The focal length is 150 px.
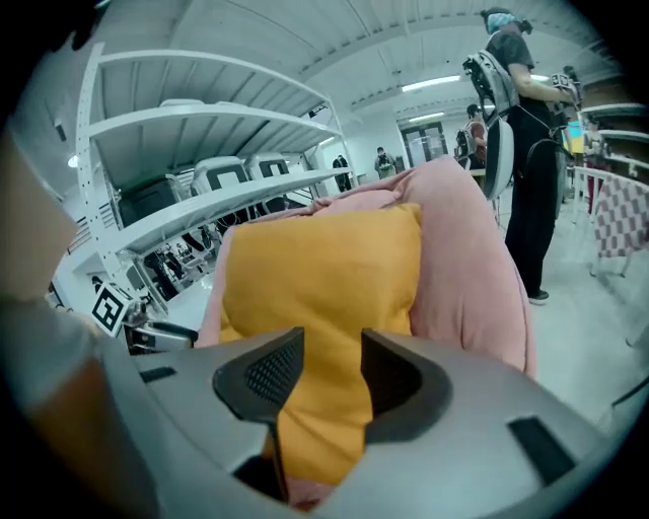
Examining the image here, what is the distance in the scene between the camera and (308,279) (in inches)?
7.54

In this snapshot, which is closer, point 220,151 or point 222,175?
point 222,175

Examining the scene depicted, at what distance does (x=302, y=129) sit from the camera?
3.476 feet

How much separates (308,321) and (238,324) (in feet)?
0.471

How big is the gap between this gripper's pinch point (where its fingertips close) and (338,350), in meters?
0.076

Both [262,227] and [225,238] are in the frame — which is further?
[225,238]

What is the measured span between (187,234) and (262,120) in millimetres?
920

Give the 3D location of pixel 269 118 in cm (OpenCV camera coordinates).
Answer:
(-35.6, -82.0, 69.6)

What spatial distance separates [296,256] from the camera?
208 mm

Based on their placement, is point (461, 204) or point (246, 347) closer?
point (246, 347)

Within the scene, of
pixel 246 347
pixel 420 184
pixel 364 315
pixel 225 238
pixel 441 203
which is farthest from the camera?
pixel 225 238

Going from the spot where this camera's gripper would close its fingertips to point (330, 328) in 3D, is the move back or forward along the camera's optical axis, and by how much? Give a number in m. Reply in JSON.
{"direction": "forward", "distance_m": 0.059}

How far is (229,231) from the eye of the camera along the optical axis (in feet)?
1.411

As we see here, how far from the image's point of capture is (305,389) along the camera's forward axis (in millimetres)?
155

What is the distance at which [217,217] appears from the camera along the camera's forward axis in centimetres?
96.8

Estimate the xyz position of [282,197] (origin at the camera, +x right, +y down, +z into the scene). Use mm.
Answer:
(-518, -648, 1603)

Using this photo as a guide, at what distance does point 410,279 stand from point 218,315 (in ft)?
1.373

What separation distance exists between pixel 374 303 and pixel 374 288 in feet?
0.058

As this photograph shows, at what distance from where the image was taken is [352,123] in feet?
12.313

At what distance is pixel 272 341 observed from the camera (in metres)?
0.081

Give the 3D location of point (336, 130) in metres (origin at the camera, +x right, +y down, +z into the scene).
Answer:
(0.076, -1.326, 1.355)

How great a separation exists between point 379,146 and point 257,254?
5.211m

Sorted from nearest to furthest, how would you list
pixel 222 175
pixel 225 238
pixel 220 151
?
pixel 225 238 < pixel 222 175 < pixel 220 151

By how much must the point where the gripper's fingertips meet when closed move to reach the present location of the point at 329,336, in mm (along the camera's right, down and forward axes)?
(7, 40, 57)

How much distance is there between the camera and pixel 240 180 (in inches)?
29.96

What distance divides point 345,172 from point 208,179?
1.227 meters

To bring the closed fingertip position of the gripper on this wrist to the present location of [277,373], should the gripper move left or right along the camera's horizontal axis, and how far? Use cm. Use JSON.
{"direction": "left", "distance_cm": 2.3}
